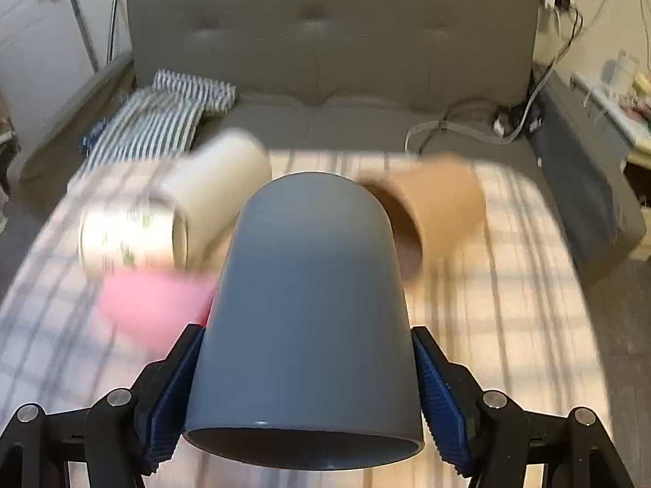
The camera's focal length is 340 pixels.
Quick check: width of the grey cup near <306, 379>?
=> Approximately 6.0 centimetres.
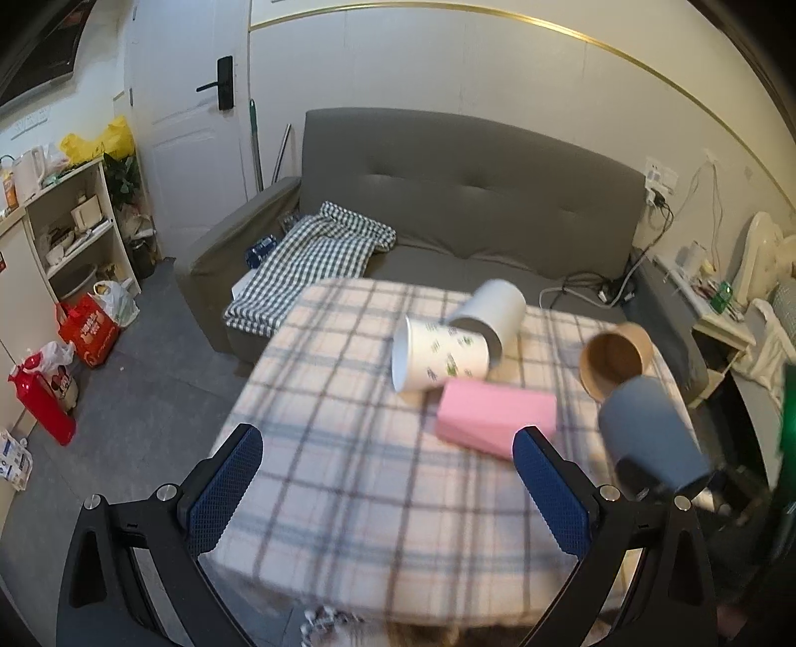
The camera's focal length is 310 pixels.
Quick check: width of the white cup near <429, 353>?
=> Approximately 5.6 centimetres.
